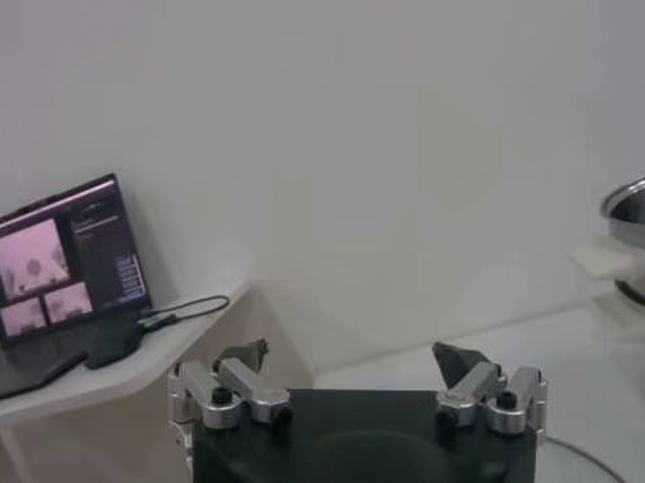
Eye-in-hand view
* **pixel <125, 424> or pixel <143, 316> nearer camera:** Pixel <143, 316>
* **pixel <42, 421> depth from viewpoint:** 0.95m
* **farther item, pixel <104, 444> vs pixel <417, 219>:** Pixel <104, 444>
